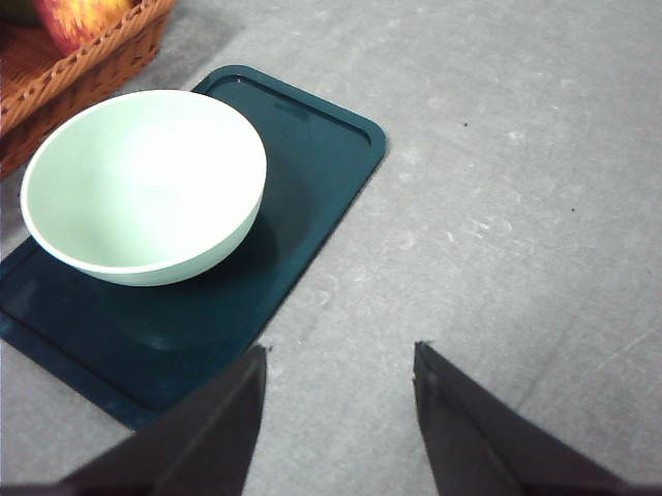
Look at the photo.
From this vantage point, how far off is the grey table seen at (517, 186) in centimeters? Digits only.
35.5
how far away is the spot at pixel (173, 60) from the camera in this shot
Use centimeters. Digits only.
41.1
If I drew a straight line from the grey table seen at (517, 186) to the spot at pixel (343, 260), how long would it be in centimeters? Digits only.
14.8
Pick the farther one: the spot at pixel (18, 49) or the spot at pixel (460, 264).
spot at pixel (18, 49)
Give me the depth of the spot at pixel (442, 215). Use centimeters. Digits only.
33.8
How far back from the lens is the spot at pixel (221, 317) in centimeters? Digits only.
28.8
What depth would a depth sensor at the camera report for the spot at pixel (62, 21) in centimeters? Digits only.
33.5
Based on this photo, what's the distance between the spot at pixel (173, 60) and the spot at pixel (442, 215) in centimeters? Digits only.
27.1
